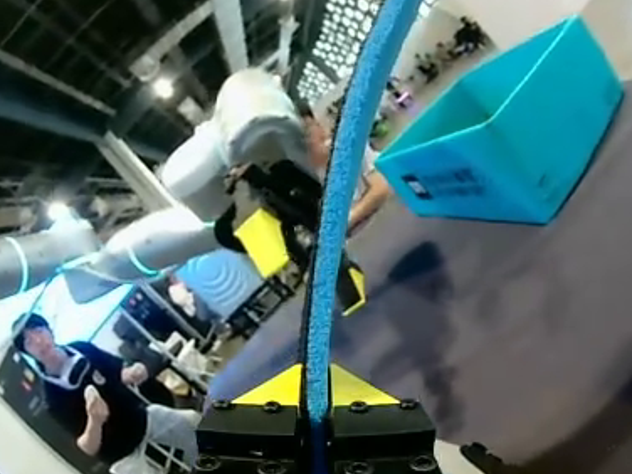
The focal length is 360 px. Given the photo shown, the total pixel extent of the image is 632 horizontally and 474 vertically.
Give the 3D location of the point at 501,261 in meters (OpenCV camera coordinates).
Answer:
(0.212, 0.028, 0.365)

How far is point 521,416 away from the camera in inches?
7.98

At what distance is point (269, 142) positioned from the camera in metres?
0.361

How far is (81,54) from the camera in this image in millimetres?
3912

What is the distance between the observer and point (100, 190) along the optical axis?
259.91 inches

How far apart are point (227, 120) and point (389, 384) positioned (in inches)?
13.98

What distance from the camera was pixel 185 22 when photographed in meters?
5.061

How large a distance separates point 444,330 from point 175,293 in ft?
15.609

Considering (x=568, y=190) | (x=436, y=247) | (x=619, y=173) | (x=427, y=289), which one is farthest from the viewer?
(x=436, y=247)

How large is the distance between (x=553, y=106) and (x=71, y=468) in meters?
3.550

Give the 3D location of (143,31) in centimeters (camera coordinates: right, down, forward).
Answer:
(-281.0, -335.3, 456.3)

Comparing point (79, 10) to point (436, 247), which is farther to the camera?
point (79, 10)

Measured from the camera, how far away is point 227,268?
10.859 feet

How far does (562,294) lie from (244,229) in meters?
0.271

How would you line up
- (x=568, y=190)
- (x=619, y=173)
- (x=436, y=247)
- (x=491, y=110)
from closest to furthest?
(x=619, y=173), (x=568, y=190), (x=436, y=247), (x=491, y=110)

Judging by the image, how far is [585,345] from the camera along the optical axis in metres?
0.199

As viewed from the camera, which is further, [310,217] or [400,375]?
[400,375]

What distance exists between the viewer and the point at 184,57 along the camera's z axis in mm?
5854

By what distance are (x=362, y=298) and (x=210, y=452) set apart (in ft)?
0.730

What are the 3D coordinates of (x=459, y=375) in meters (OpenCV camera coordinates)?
(0.132, 0.128, 0.289)

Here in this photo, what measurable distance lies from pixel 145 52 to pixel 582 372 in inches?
262.02

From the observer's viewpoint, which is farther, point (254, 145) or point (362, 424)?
point (254, 145)

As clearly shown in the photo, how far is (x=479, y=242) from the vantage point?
43.2cm
